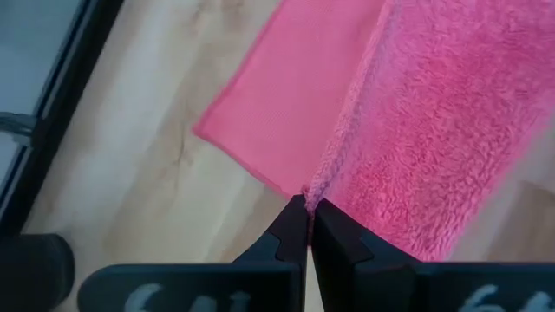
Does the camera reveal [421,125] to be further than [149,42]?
No

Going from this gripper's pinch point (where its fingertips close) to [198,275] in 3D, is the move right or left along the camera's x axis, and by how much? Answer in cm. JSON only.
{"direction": "left", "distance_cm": 2.0}

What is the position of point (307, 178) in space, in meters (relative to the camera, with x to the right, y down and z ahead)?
(0.017, 0.013, 0.180)

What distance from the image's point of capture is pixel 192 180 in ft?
0.690

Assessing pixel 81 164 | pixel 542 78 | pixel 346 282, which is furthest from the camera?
pixel 81 164

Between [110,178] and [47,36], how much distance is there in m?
0.157

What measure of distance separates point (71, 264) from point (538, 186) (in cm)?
34.0

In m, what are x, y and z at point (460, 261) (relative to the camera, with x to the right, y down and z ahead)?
(0.099, 0.057, 0.154)

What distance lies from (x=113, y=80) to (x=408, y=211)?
25.2 cm

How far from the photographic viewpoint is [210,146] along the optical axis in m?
0.206

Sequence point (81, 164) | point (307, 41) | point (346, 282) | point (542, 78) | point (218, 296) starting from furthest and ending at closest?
point (81, 164)
point (307, 41)
point (542, 78)
point (346, 282)
point (218, 296)

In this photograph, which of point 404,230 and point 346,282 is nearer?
point 346,282

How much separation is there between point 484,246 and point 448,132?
0.063m

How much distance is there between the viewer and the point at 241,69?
0.200 metres

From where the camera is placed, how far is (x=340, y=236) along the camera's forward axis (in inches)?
2.80

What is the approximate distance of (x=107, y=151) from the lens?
24.0 centimetres

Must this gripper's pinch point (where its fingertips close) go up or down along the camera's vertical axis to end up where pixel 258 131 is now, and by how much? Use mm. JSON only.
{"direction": "up", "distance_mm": 38}

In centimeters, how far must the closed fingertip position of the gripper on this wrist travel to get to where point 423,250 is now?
8.3

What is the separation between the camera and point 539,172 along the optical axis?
0.141 meters

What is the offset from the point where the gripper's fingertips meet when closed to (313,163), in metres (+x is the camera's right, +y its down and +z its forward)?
(0.011, -0.016, 0.070)

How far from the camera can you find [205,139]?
0.208 m

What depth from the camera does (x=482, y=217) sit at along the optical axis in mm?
148

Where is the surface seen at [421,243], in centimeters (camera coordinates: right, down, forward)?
(7.6, 4.6, 15.0)

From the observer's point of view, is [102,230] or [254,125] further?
[102,230]

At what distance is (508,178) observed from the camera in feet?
0.475

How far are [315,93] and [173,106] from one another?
4.44 inches

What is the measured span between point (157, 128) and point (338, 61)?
147 millimetres
